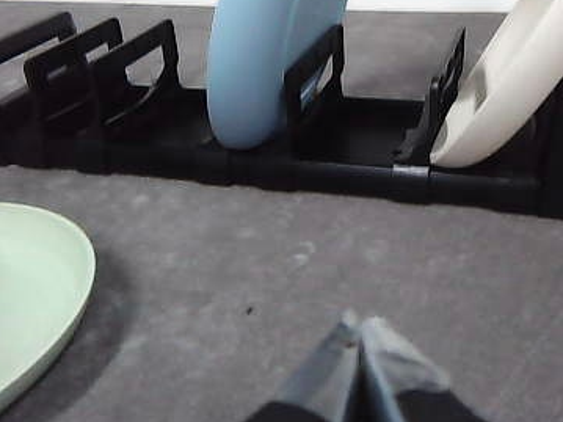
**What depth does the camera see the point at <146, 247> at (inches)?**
Depth: 16.5 inches.

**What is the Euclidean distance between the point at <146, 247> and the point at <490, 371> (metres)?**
The distance is about 0.211 metres.

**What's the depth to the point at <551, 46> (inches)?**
It's 12.9 inches away.

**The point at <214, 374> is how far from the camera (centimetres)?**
Close to 32.2 centimetres.

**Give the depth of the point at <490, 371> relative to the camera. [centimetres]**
That's 30.1 centimetres.

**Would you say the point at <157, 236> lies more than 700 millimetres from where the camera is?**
No

